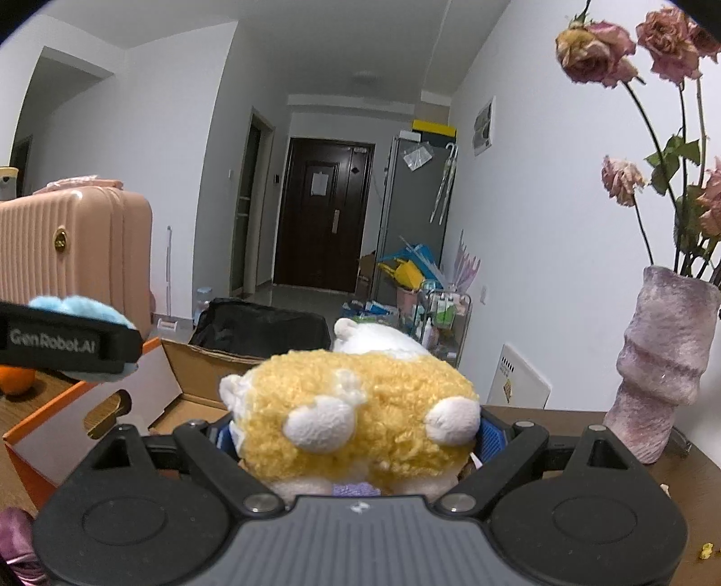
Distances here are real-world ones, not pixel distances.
Q1. need distance pixel (559,407) to pixel (408,82)
A1. 3.60 m.

Q2. How much deeper does pixel (362,138) sit in the image than pixel (228,312)?
A2. 2.89 m.

Q3. Is pixel (462,315) or is pixel (155,136) the farther one from the camera?
A3. Pixel (155,136).

